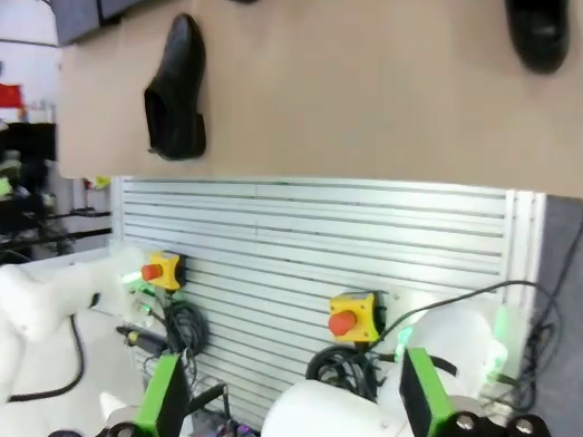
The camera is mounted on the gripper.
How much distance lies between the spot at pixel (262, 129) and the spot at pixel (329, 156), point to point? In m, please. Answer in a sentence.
It comes to 0.125 meters.
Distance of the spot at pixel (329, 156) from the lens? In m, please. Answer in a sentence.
The camera is 0.570 meters from the spot at pixel (329, 156).
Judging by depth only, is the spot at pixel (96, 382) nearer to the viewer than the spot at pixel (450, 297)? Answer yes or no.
no
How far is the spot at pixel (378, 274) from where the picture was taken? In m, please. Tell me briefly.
Roughly 0.692 meters from the viewpoint.
